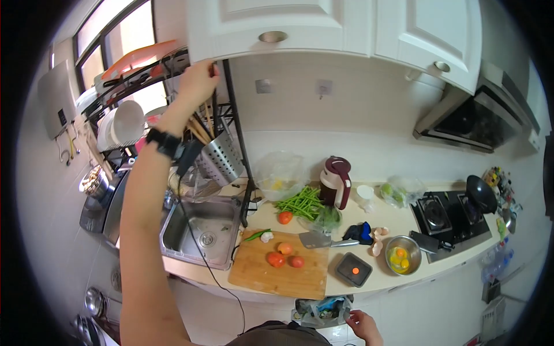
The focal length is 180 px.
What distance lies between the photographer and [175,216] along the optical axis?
0.897 m

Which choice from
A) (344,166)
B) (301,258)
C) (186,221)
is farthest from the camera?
(186,221)

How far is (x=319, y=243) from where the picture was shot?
71.6 cm

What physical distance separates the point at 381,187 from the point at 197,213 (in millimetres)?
1082

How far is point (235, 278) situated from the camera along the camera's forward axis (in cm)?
61.1

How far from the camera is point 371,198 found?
2.858 ft

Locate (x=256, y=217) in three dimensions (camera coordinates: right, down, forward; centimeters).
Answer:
(-14.9, 19.6, 82.9)

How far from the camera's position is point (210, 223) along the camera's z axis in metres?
1.002

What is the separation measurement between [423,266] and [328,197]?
0.608 metres

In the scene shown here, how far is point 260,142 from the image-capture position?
0.882 metres

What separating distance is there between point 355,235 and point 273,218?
0.389 metres

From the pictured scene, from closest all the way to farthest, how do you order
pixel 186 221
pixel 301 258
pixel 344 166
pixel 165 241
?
pixel 301 258, pixel 344 166, pixel 165 241, pixel 186 221

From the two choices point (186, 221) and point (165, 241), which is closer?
point (165, 241)

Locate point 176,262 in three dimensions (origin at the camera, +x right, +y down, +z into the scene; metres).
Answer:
(-0.530, 0.412, 0.656)

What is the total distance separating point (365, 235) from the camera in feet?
2.365

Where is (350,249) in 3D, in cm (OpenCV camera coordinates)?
(26.6, 30.8, 67.9)

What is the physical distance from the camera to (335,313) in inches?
24.97

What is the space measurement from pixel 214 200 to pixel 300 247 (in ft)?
1.833

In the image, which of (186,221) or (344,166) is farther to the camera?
(186,221)

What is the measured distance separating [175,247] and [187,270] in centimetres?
28.4

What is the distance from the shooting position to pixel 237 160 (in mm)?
486

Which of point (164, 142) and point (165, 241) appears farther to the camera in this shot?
point (165, 241)

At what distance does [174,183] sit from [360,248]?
104.0cm
